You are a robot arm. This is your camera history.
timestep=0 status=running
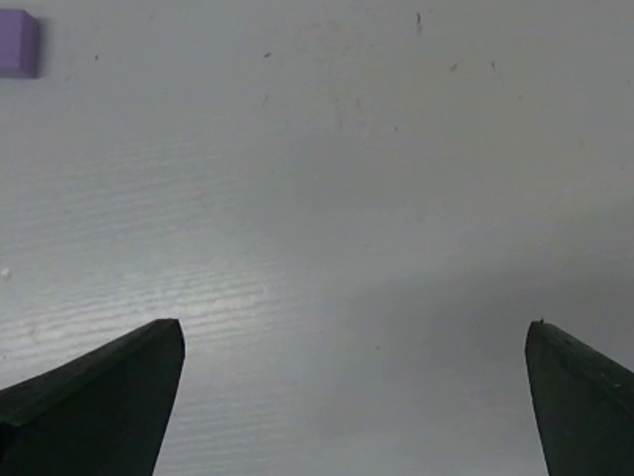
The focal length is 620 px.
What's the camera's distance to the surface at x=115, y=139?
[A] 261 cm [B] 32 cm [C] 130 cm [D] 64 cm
B

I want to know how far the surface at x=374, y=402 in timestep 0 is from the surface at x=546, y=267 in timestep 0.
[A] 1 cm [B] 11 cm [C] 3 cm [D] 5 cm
B

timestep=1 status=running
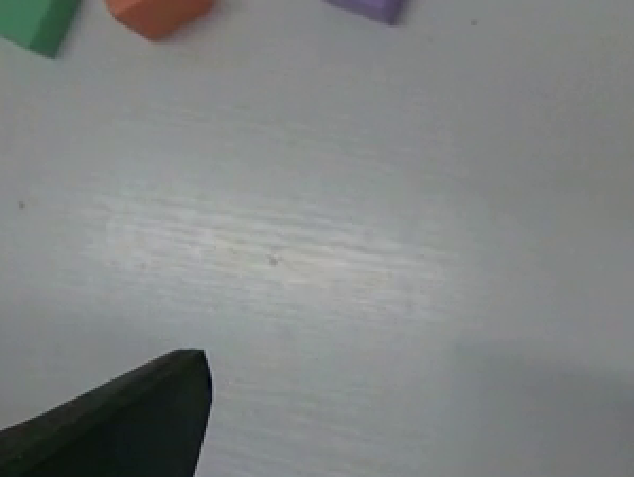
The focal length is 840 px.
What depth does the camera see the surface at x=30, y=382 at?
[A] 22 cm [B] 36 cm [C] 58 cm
B

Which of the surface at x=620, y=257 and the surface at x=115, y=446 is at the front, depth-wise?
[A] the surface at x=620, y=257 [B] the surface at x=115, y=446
B

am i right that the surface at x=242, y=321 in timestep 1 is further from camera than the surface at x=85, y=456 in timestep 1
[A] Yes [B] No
A

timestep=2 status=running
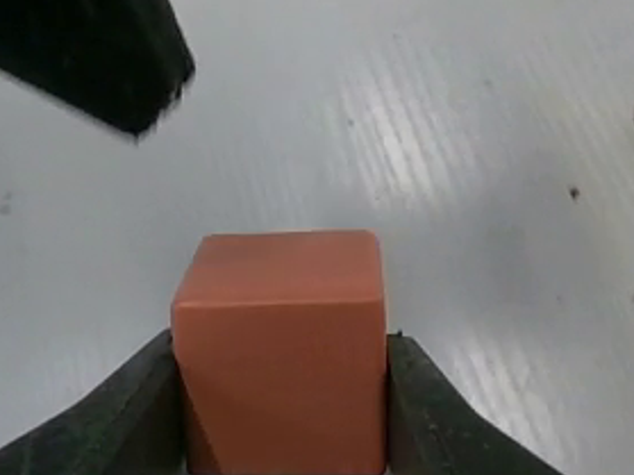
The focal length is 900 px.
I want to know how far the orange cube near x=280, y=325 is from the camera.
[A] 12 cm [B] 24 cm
A

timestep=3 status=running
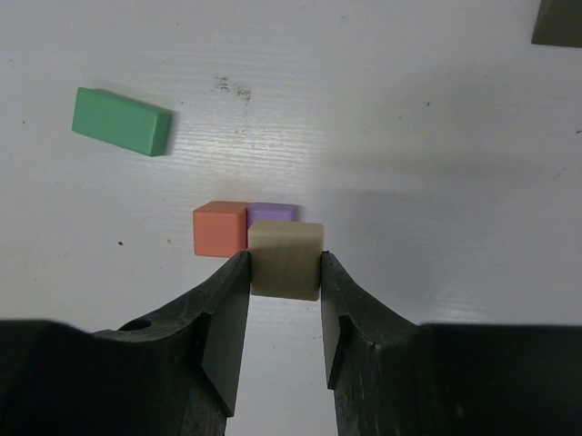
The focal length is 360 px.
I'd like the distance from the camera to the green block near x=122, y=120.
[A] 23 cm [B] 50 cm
A

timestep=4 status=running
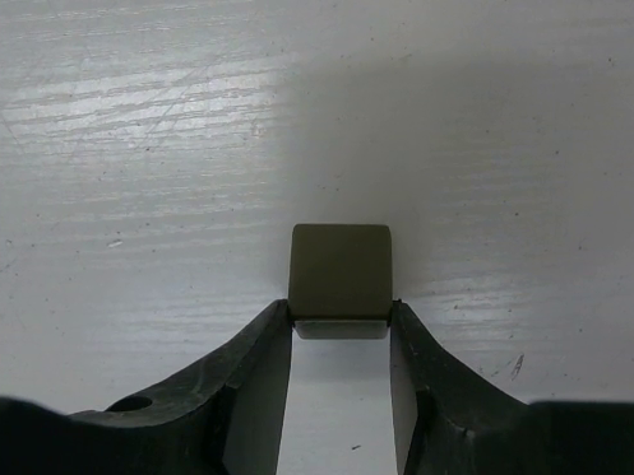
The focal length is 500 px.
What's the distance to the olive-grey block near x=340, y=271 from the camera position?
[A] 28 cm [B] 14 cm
B

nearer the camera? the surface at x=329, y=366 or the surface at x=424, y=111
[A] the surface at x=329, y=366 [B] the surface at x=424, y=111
B

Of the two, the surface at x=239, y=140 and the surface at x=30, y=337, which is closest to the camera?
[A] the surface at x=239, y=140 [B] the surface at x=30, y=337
A

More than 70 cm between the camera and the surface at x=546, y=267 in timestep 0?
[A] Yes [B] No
B

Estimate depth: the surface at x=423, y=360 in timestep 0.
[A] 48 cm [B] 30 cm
B

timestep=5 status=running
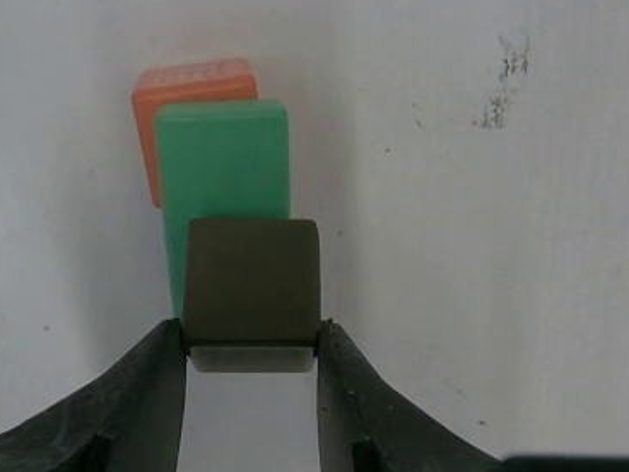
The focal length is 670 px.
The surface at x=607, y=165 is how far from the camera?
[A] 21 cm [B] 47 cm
A

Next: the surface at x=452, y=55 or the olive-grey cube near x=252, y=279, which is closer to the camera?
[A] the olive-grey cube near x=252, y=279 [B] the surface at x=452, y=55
A

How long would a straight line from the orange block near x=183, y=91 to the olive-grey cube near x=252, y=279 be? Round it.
5 cm

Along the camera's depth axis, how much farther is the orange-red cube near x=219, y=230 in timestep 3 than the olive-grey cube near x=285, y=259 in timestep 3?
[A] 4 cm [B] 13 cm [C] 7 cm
C

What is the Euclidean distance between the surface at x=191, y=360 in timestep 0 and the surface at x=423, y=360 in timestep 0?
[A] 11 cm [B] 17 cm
A

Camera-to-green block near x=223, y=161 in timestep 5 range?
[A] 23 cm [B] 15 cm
B

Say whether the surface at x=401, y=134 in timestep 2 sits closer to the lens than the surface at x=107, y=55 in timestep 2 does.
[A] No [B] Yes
A

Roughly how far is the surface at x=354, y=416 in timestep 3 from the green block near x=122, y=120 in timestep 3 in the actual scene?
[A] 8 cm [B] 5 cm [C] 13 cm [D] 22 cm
D

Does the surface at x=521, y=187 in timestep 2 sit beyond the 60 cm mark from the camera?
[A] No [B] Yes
A

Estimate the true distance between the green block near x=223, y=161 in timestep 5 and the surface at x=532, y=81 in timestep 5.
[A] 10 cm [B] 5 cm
A

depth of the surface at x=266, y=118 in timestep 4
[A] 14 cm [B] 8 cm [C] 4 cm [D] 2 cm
A

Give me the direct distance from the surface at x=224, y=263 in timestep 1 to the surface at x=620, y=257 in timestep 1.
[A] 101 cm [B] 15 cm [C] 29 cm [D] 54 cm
B

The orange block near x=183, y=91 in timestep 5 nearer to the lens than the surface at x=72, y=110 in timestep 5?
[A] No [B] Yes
B

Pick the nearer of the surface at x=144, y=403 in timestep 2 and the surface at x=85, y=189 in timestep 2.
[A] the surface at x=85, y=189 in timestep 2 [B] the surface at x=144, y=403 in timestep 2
B

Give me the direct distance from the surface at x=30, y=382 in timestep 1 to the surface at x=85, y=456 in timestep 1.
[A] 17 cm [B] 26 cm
B

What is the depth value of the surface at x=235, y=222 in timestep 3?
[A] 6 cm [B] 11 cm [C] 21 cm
C

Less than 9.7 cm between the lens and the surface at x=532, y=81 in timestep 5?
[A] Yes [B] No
B

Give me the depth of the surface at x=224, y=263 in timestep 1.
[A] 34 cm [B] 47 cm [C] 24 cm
A

